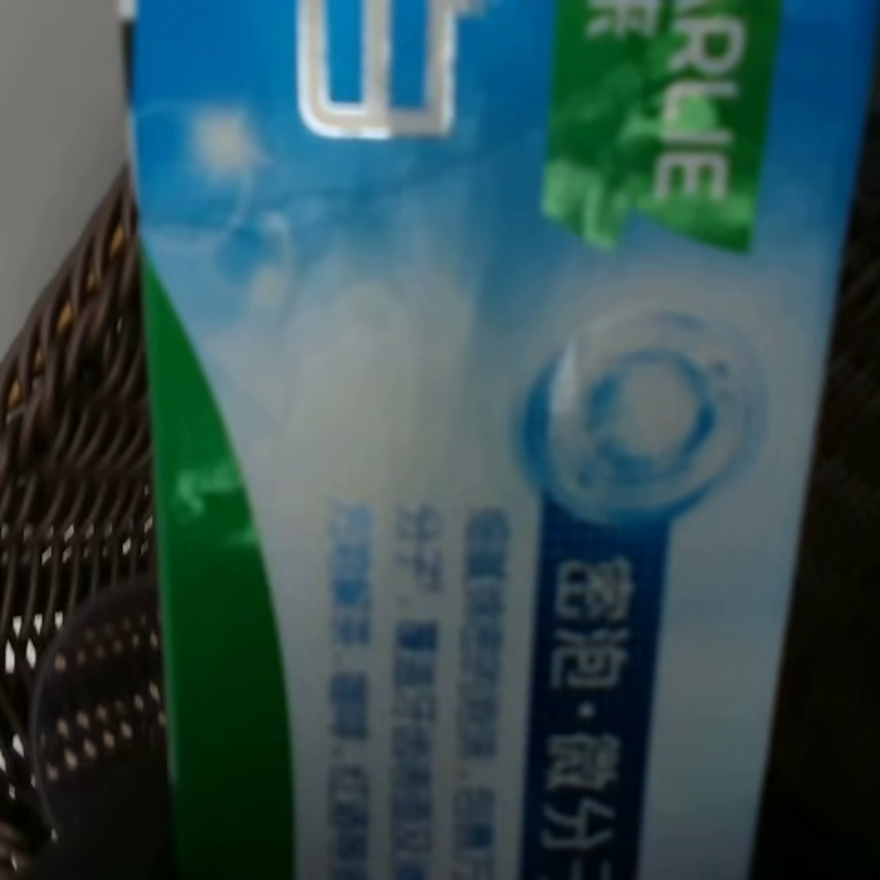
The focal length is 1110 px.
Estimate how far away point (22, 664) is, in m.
0.278
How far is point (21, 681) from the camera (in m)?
0.277
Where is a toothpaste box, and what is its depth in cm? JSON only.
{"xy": [494, 257], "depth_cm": 7.4}
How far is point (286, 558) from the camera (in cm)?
8.0
